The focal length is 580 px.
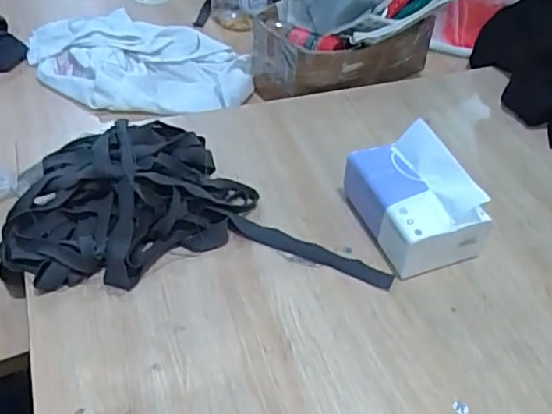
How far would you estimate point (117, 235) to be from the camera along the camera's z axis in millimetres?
499

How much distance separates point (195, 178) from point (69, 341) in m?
0.176

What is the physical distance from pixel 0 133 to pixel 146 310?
401mm

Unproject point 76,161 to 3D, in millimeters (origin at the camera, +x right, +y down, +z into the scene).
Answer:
(-183, -41, 529)

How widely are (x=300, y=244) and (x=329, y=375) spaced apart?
0.426ft

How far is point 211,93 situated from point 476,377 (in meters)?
0.466

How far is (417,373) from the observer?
456 mm

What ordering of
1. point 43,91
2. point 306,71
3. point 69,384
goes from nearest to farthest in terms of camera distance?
point 69,384 < point 306,71 < point 43,91

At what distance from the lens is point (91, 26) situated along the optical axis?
76.6 cm

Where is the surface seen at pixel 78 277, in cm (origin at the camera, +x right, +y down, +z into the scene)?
(-16.7, 6.0, 49.0)

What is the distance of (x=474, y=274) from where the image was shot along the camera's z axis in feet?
1.738

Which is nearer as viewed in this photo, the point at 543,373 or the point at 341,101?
the point at 543,373

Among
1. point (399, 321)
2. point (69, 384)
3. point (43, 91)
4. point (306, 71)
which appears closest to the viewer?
point (69, 384)

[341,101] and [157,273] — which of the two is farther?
[341,101]

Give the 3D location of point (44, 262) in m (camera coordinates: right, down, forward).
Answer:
(-0.196, 0.047, 0.491)

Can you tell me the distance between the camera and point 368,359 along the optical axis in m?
0.463

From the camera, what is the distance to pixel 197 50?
787mm

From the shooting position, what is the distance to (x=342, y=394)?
44.0 centimetres

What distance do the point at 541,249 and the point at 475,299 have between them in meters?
0.105

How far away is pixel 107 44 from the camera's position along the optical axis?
0.756m

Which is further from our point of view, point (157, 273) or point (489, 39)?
point (489, 39)

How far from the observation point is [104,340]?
45.6cm

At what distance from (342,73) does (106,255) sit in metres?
0.367
